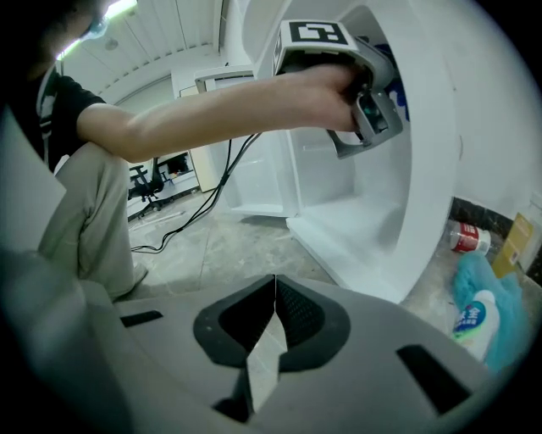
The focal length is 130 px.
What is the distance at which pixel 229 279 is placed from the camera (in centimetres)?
26.1

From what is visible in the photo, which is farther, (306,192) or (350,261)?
(306,192)

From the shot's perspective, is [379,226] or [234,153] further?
[234,153]

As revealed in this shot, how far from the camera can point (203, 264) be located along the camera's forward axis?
32.2cm

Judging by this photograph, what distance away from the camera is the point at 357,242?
0.568 ft

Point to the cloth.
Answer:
(396, 95)

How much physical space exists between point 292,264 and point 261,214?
0.639 ft

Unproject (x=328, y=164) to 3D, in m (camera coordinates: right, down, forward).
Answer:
(0.136, -0.123, 0.286)

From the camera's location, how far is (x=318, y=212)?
0.926 ft

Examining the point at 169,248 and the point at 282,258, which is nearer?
the point at 282,258

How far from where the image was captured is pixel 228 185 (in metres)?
0.458

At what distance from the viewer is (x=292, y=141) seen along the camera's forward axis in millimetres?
256

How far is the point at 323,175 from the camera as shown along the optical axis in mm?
292

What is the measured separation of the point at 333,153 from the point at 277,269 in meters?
0.301

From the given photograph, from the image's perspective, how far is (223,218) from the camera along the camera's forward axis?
1.964ft

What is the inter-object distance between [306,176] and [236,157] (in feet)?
0.796

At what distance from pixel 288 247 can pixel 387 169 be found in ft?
0.963

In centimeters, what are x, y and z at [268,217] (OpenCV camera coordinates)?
(-1.6, 1.1, 48.8)
